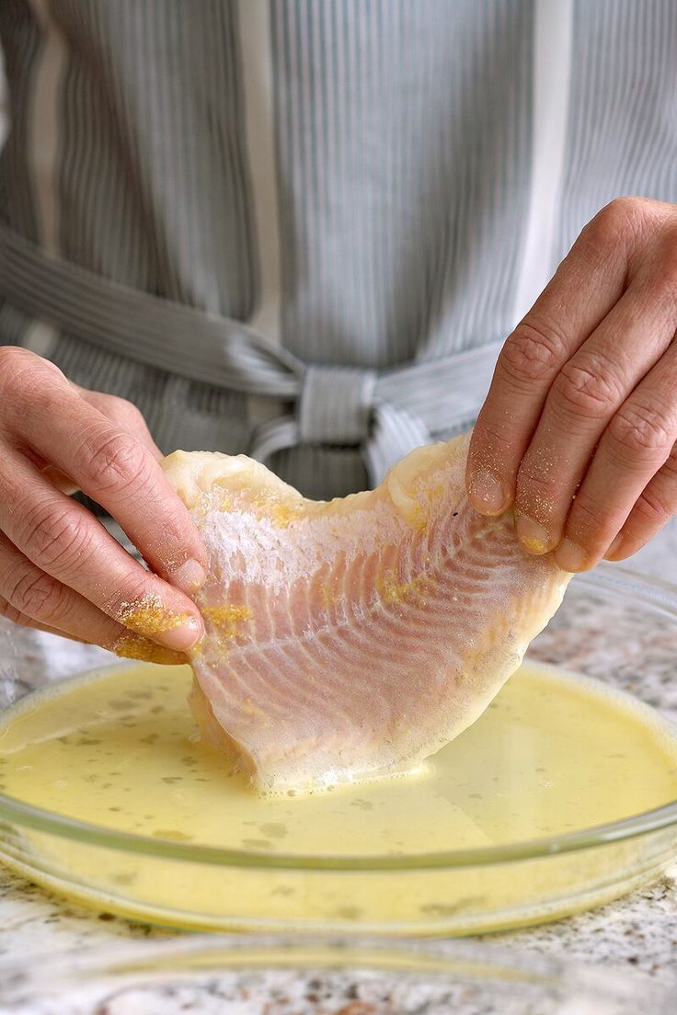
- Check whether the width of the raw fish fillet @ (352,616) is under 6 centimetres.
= no
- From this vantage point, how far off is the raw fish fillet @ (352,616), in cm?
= 52.0
